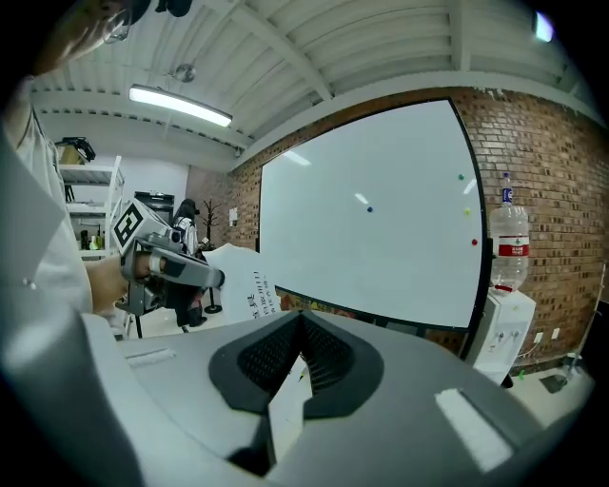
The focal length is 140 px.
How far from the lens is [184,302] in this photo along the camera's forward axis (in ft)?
0.54

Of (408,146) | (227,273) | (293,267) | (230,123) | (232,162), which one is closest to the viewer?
(227,273)

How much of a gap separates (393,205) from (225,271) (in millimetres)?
543

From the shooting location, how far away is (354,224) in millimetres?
566

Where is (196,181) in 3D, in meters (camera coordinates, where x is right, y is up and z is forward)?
(-3.427, 1.879, 3.709)

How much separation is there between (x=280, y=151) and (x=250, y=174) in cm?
66.1

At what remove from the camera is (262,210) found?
3.193ft

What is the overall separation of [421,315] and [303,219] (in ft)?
2.19

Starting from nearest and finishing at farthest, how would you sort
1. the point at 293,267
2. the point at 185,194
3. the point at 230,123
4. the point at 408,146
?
the point at 408,146 < the point at 293,267 < the point at 230,123 < the point at 185,194

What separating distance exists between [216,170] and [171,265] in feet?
9.78

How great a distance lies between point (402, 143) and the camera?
0.42 metres

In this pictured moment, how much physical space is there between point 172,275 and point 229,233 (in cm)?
265.9

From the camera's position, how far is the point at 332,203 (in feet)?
2.06

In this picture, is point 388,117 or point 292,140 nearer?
point 388,117

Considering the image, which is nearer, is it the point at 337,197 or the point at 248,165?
the point at 337,197

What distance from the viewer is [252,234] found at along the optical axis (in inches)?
80.28

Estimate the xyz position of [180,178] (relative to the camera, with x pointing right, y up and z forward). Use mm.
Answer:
(-3741, 1871, 3301)

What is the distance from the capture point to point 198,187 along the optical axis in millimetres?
3581

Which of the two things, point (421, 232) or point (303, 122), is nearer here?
point (421, 232)

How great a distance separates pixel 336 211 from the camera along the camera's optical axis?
2.017ft

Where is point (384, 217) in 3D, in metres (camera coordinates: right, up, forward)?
(0.295, 0.087, 0.489)

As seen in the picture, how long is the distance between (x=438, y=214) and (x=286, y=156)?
82.4 centimetres

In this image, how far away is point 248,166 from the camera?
205.9 cm
